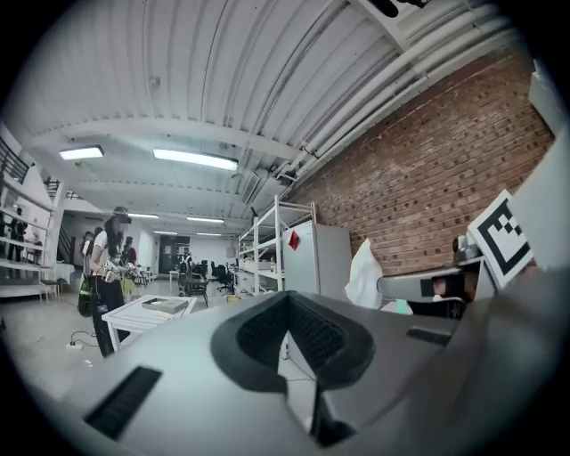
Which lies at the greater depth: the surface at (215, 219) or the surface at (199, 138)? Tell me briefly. the surface at (215, 219)
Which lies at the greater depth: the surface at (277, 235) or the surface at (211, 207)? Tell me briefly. the surface at (211, 207)
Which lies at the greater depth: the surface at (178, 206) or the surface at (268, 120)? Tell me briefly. the surface at (178, 206)
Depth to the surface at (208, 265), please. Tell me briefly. Close to 14.5 ft.
